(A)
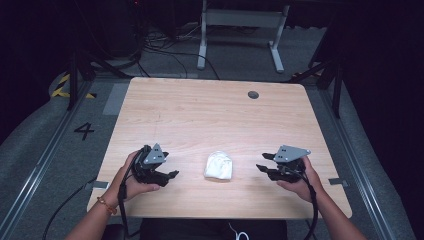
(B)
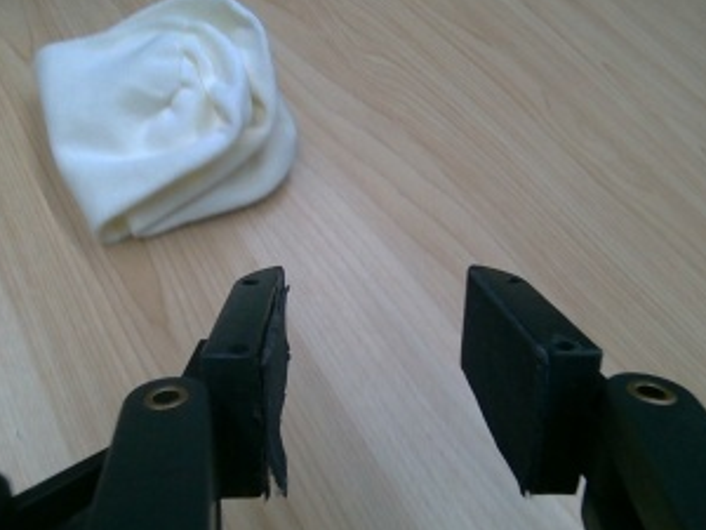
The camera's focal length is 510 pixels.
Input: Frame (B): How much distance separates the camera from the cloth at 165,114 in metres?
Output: Roughly 0.183m
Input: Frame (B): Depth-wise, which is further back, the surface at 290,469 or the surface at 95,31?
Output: The surface at 95,31
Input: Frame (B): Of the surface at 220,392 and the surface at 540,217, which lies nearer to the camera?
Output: The surface at 220,392
